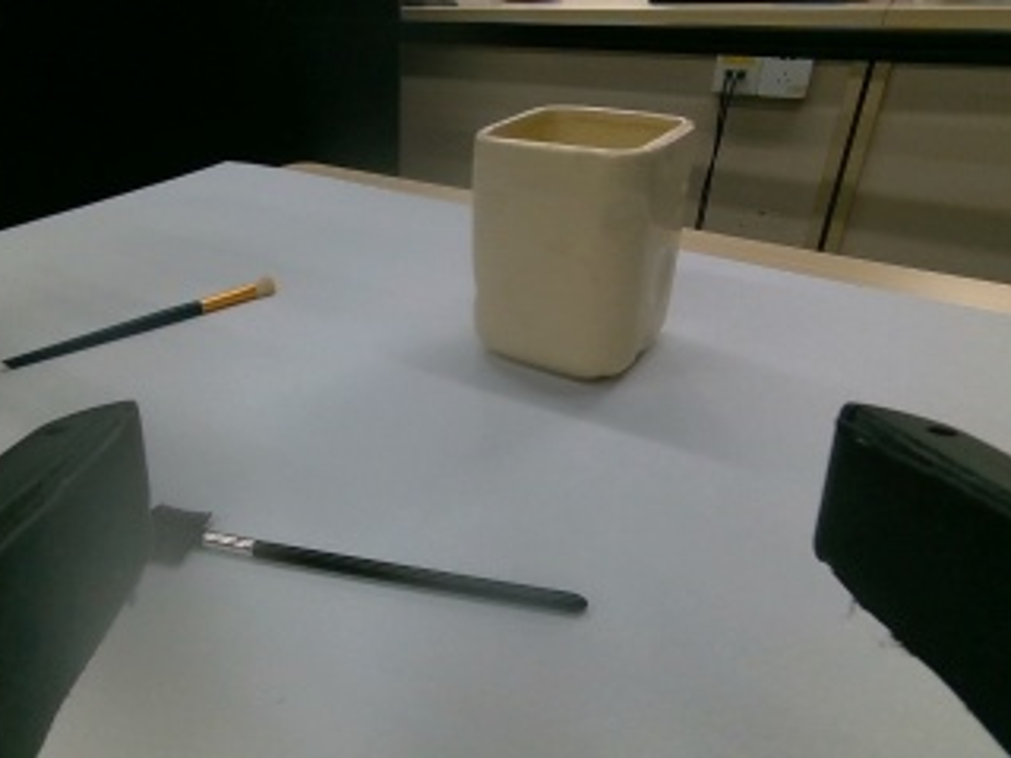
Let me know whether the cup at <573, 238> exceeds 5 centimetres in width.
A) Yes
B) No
A)
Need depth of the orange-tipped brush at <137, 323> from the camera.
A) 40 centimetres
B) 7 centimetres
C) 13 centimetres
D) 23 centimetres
A)
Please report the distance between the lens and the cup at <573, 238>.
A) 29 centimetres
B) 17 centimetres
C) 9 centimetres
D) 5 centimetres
A)
